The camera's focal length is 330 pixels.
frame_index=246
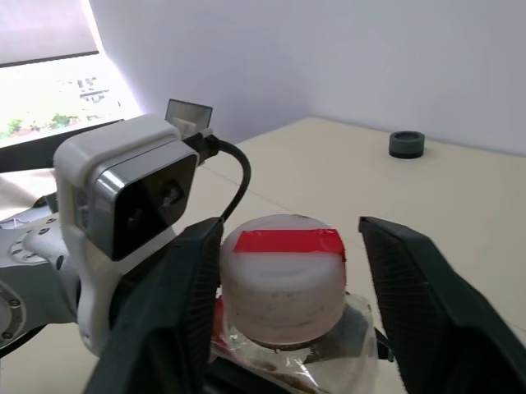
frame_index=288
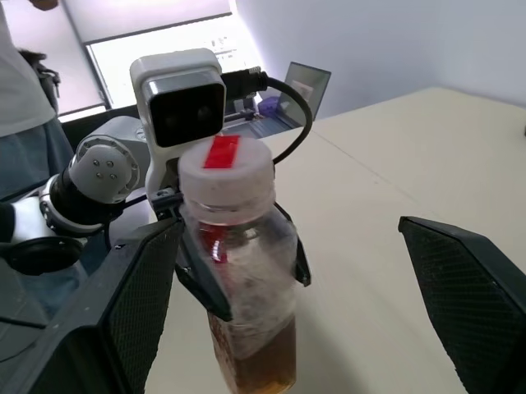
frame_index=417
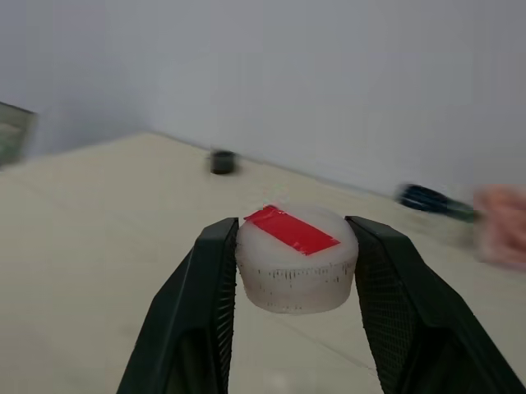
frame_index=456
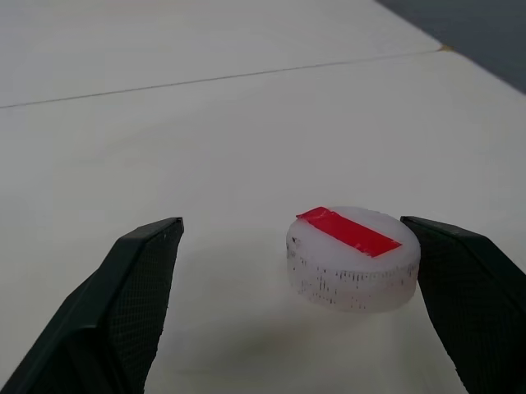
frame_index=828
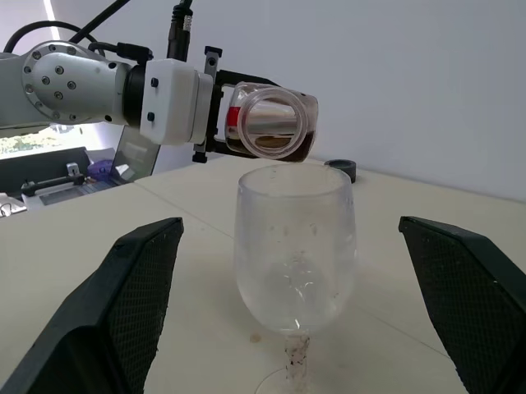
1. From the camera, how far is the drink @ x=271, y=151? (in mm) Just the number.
195
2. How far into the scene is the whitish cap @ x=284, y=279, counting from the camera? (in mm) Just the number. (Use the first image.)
89
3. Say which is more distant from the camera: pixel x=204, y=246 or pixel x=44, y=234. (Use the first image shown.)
pixel x=44, y=234
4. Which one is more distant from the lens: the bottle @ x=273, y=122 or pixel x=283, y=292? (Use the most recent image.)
bottle @ x=273, y=122
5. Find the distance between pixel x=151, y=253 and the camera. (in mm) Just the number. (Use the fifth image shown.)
77
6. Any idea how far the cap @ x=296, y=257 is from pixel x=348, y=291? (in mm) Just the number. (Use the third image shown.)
20
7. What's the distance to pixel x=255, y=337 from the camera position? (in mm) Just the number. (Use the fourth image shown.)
99
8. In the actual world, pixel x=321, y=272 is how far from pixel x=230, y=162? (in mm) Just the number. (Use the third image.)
593
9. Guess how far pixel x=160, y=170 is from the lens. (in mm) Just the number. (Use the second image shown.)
194
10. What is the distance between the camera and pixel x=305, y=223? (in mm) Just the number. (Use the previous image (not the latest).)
96
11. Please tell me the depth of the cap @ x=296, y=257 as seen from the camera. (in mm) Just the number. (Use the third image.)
82
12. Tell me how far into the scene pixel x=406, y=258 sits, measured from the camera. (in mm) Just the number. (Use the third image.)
72
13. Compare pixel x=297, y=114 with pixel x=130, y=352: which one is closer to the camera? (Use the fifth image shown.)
pixel x=130, y=352
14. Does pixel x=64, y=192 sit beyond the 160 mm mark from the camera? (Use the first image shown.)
No.
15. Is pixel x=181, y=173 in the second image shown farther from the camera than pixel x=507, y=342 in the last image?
Yes.
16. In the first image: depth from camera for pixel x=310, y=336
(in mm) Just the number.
94
